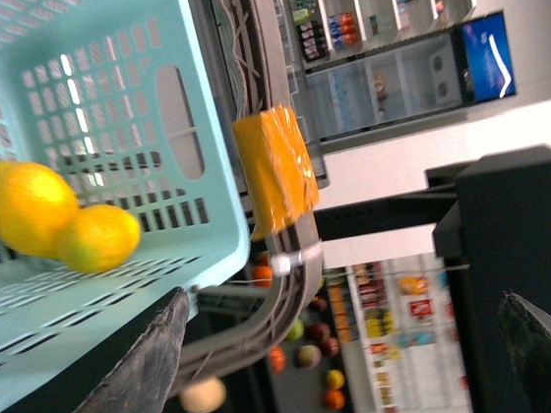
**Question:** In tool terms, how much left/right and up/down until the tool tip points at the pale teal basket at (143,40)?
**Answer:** left 15.9 centimeters, then up 3.5 centimeters

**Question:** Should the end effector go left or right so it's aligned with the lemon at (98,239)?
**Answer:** left

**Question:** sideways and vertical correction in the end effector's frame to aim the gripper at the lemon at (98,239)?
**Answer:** left 18.0 centimeters, then down 10.2 centimeters

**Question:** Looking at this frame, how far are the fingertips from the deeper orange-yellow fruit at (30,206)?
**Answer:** 31.1 centimeters

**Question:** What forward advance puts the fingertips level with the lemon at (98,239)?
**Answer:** 19.1 centimeters

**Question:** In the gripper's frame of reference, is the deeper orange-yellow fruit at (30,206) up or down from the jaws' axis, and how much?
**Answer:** down 7.5 centimeters

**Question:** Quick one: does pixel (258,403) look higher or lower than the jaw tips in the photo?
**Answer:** lower

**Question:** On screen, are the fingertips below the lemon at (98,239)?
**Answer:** yes

